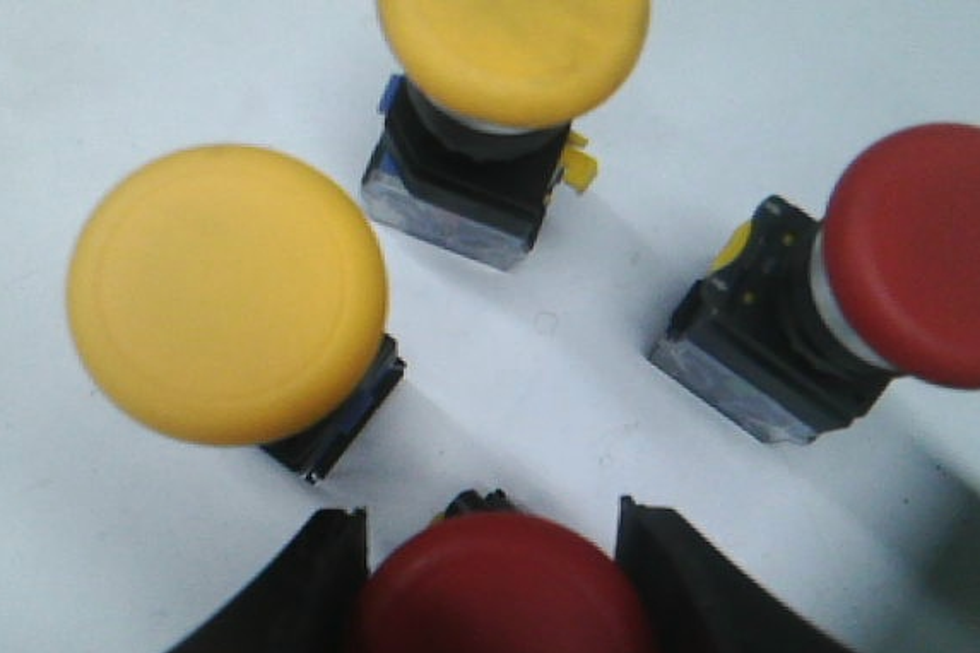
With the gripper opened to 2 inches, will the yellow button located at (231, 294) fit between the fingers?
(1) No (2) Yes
(2) Yes
